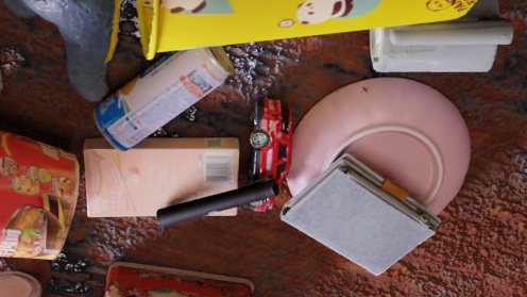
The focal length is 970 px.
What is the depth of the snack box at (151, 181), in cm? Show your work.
Opposite edges: (84, 178), (238, 176)
Actual size ~ 15.9 cm
Size in the image = sqrt((238 - 84)**2 + (178 - 176)**2) = 154 px
Depth = focal length * actual size / size in the image = 970 * 15.9 / 154 = 100.1 cm
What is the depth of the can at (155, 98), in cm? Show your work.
Opposite edges: (102, 135), (224, 50)
Actual size ~ 14.2 cm
Size in the image = sqrt((224 - 102)**2 + (135 - 50)**2) = 149 px
Depth = focal length * actual size / size in the image = 970 * 14.2 / 149 = 92.4 cm
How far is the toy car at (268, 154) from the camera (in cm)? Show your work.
Opposite edges: (267, 97), (264, 212)
Actual size ~ 11.5 cm
Size in the image = sqrt((267 - 264)**2 + (212 - 97)**2) = 115 px
Depth = focal length * actual size / size in the image = 970 * 11.5 / 115 = 97.0 cm
